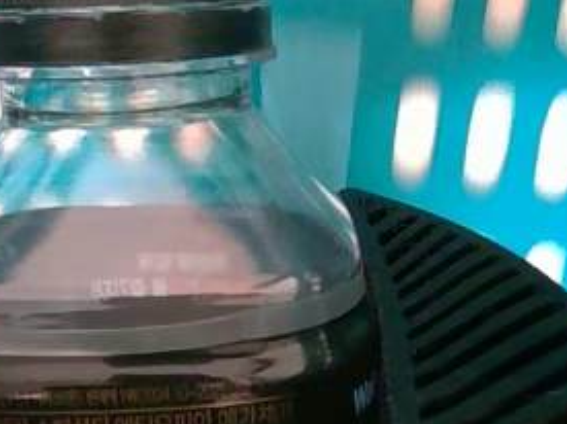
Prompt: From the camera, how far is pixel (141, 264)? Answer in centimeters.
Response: Approximately 8.7 cm.

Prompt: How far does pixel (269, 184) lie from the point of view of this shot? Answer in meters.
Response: Approximately 0.098 m.

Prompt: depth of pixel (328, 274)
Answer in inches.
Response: 3.7 in or so.

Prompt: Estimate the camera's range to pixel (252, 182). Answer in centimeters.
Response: The camera is 9.7 cm from pixel (252, 182).

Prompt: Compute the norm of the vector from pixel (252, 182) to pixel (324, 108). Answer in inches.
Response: My estimate is 4.3 in.

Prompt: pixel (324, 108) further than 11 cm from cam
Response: yes

